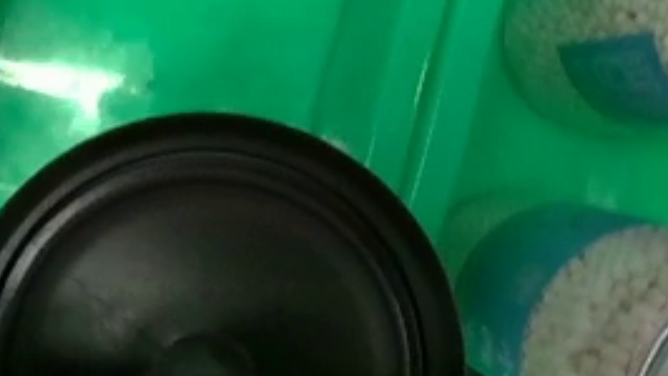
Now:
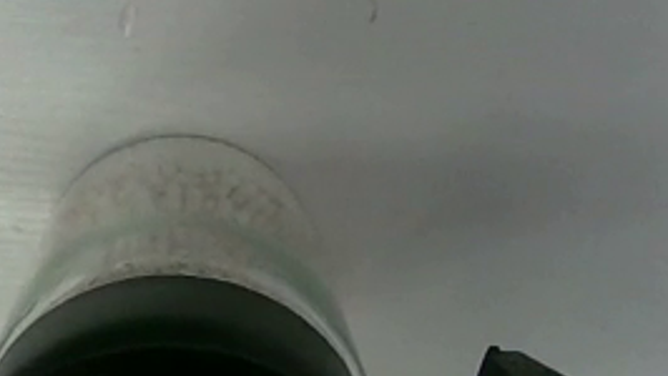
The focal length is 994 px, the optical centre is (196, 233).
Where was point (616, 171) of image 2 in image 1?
out of view
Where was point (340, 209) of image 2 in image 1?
out of view
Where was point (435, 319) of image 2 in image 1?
out of view
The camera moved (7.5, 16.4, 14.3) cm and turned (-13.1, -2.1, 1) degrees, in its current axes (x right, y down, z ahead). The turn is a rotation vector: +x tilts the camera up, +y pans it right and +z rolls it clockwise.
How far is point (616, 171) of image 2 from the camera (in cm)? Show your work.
Match in image 1: out of view, so can't triangulate
Depth ≈ 22.7 cm
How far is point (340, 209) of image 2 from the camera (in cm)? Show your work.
Match in image 1: out of view, so can't triangulate
Depth ≈ 23.0 cm
